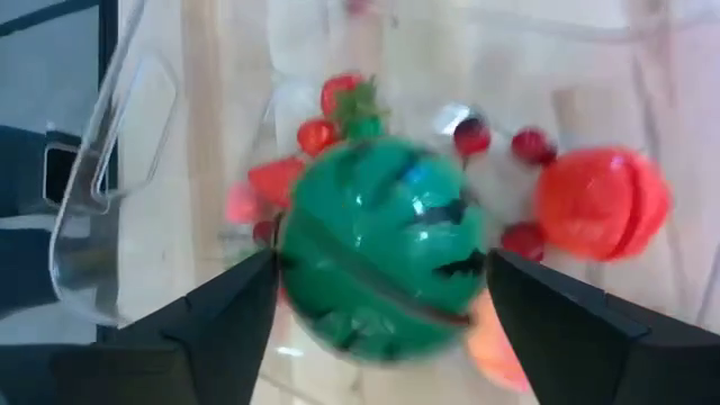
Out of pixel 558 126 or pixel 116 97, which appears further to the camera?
pixel 116 97

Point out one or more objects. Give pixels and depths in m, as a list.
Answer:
- round dark green striped fruit (380,248): 0.088 m

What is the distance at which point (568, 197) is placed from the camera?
0.538ft

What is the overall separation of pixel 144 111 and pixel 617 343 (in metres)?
0.328

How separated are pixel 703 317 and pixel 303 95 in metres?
0.262

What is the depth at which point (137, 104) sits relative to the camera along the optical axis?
293 mm

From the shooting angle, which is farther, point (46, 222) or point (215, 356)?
point (46, 222)

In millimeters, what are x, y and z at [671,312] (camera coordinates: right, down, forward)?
(162, 58, 188)

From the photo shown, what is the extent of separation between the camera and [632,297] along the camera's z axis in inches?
7.59

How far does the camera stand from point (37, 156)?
0.245 metres

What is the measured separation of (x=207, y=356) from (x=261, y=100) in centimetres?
22.9

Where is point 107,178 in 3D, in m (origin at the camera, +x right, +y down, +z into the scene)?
(-0.195, -0.017, 0.282)

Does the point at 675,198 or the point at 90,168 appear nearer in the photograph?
the point at 675,198

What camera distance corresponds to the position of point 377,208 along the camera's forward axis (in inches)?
3.51

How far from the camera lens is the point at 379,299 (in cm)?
8.7

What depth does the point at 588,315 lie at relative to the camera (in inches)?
2.67

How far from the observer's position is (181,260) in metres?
0.266

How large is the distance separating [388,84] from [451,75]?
0.132 feet
